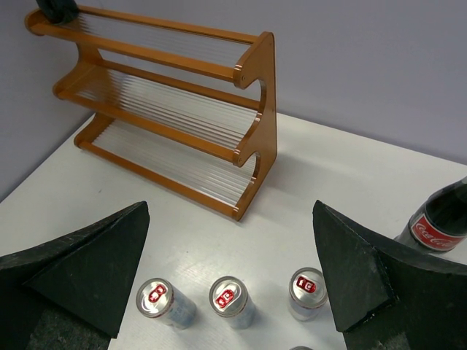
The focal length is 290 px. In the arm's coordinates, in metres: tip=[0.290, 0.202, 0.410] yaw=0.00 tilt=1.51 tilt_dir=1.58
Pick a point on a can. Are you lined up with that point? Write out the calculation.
Can: pixel (161, 302)
Spot straight below the gripper: (271, 326)
Gap right in the picture ~ -0.140 m
Gap up in the picture ~ 0.013 m
Picture right, in the arm's axes = (cos(yaw), sin(yaw)) = (cos(0.00), sin(0.00)) = (1.000, 0.000)
Picture up, in the arm's axes = (-sin(yaw), cos(yaw)) = (0.000, 1.000)
Move = gap right * picture right + gap up * picture up = -0.140 * (1.000, 0.000) + 0.013 * (0.000, 1.000) = (-0.140, 0.013) m
New position = tip + move = (0.290, 0.202) + (-0.140, 0.013) = (0.150, 0.215) m
Distance to move = sqrt((-0.140)**2 + 0.013**2) = 0.141 m
Lined up (within 0.02 m)? 0.141 >= 0.02, so no
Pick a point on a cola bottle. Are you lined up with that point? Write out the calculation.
Cola bottle: pixel (436, 227)
Spot straight below the gripper: (271, 326)
Gap right in the picture ~ 0.222 m
Gap up in the picture ~ 0.084 m
Picture right, in the arm's axes = (cos(yaw), sin(yaw)) = (cos(0.00), sin(0.00)) = (1.000, 0.000)
Picture up, in the arm's axes = (-sin(yaw), cos(yaw)) = (0.000, 1.000)
Move = gap right * picture right + gap up * picture up = 0.222 * (1.000, 0.000) + 0.084 * (0.000, 1.000) = (0.222, 0.084) m
New position = tip + move = (0.290, 0.202) + (0.222, 0.084) = (0.512, 0.286) m
Distance to move = sqrt(0.222**2 + 0.084**2) = 0.237 m
Lined up (within 0.02 m)? 0.237 >= 0.02, so no
